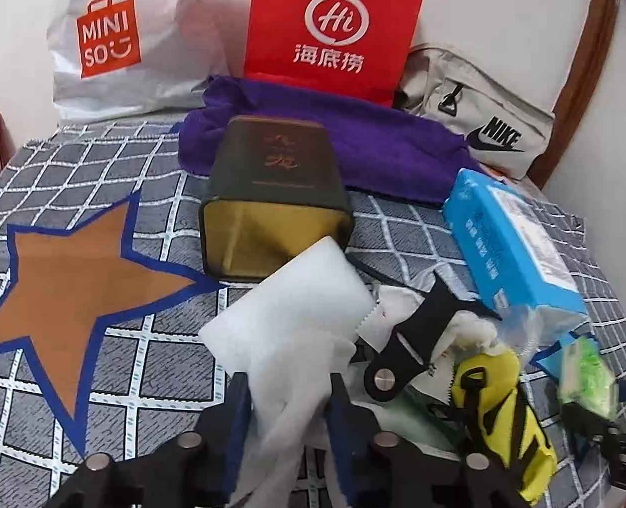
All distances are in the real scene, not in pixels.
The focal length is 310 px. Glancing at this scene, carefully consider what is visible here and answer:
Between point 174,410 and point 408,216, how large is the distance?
0.247m

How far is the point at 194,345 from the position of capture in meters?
0.148

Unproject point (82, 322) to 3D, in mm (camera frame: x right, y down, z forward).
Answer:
(-131, 34, 136)

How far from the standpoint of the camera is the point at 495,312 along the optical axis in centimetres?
20.2

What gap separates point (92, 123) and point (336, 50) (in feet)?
1.113

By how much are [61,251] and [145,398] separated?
0.133 metres

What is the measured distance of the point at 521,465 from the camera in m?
0.114

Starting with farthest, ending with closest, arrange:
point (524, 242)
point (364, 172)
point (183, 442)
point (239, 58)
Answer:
point (239, 58) → point (364, 172) → point (524, 242) → point (183, 442)

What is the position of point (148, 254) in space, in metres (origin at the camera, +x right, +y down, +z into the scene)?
(-0.107, -0.002, 0.183)

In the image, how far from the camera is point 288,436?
93mm

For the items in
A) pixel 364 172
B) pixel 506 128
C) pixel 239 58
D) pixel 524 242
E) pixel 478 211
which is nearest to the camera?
pixel 524 242

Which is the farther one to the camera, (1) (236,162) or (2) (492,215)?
(2) (492,215)

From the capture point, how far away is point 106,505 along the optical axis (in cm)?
3.9

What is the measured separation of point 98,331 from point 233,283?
3.42 inches

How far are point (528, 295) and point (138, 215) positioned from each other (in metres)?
0.287

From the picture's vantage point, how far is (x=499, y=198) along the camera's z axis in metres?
0.241

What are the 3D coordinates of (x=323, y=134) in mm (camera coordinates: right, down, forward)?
(9, -92, 223)

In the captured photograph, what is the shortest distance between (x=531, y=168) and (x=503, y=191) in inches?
23.19

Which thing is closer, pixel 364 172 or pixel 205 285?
pixel 205 285

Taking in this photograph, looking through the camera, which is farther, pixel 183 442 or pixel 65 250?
pixel 65 250

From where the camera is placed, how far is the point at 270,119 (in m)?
0.225

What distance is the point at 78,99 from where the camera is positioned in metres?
0.284

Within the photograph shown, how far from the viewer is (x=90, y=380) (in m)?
0.116
